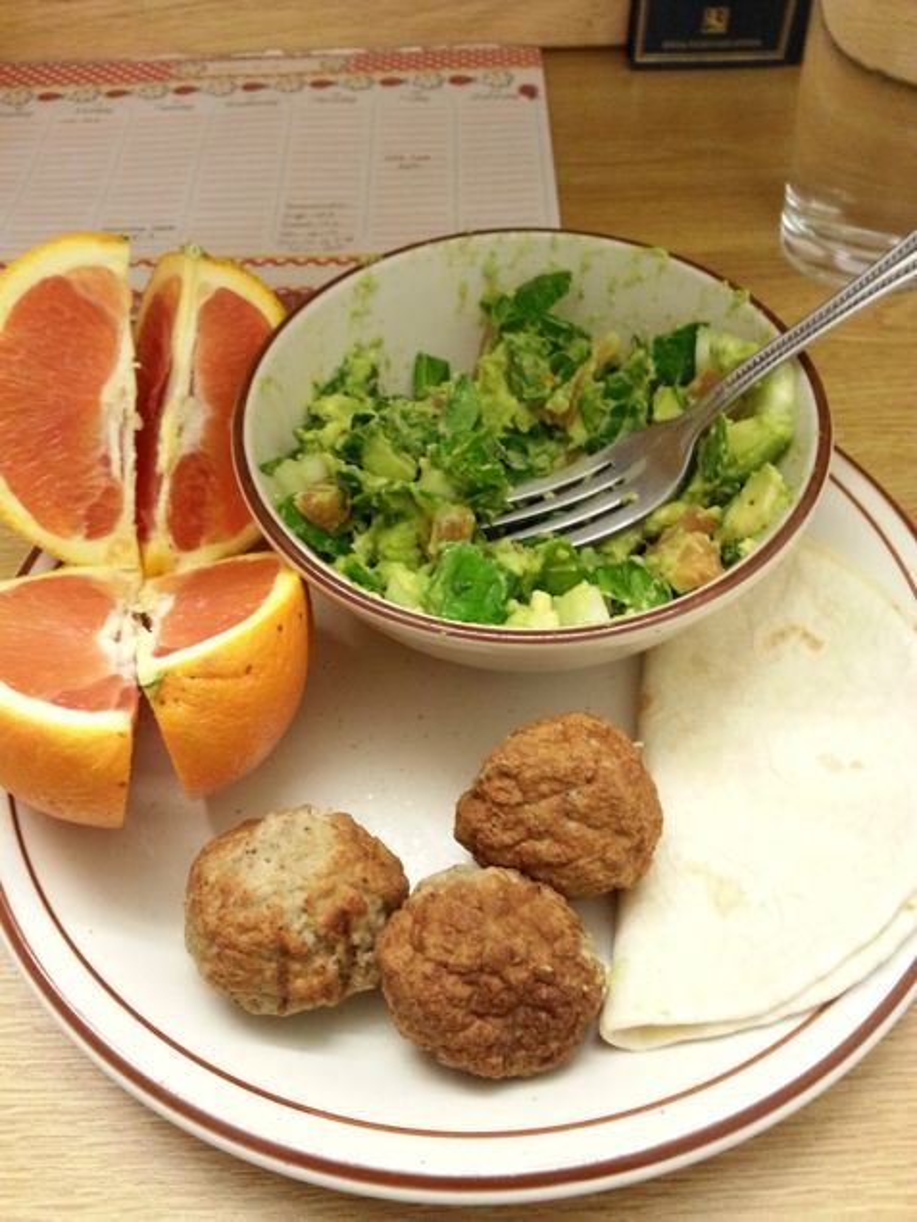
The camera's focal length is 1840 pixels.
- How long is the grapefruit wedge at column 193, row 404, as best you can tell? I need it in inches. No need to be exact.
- Around 3 in
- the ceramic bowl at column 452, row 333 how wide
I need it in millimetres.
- Around 155 mm
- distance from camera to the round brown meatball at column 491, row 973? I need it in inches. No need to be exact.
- Around 15 in
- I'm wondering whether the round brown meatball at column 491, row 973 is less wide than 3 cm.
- Nope
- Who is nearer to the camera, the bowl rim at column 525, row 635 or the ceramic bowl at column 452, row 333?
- The bowl rim
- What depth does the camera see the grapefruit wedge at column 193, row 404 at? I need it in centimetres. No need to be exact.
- Around 47 cm
